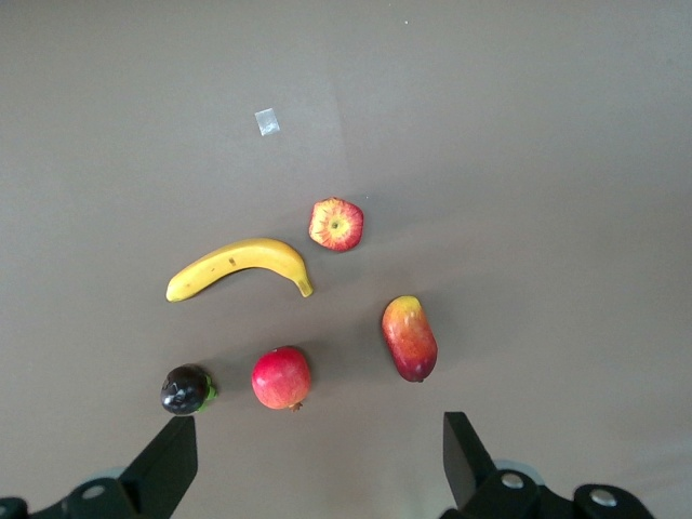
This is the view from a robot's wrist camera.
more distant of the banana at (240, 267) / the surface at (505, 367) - the surface at (505, 367)
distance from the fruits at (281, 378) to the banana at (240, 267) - 15.1 centimeters
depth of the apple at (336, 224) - 50.3 centimeters
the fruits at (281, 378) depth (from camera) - 53.3 centimeters
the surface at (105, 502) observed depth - 9.9 centimeters
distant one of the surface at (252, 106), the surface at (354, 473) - the surface at (354, 473)
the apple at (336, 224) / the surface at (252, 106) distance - 18.7 centimeters
